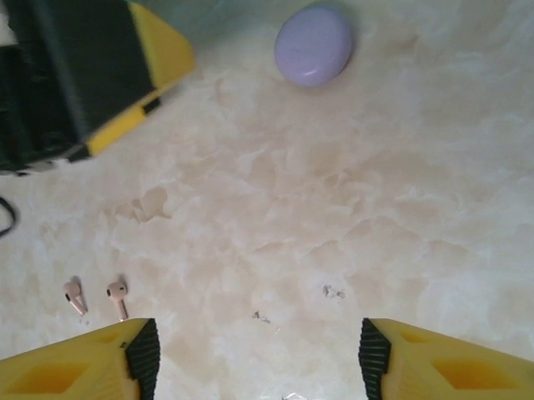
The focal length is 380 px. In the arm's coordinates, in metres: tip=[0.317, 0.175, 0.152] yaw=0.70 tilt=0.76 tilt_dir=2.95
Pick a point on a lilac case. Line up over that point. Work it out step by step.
Lilac case: pixel (314, 44)
Spot straight below the gripper: (386, 281)
Offset right in the picture: about -0.031 m
Offset up in the picture: about 0.139 m
Picture right, in the arm's axes = (cos(yaw), sin(yaw)) = (cos(0.70), sin(0.70)) = (0.765, 0.644)
Picture up, in the arm's axes = (-sin(yaw), cos(yaw)) = (-0.644, 0.765)
Move = offset right * picture right + offset up * picture up = -0.031 * (0.765, 0.644) + 0.139 * (-0.644, 0.765) = (-0.113, 0.086) m
Target = tip + move = (0.317, 0.175) + (-0.113, 0.086) = (0.204, 0.261) m
Distance to move = sqrt((-0.113)^2 + 0.086^2) = 0.142 m
Lined up to begin with (within 0.02 m)? 0.142 >= 0.02, so no
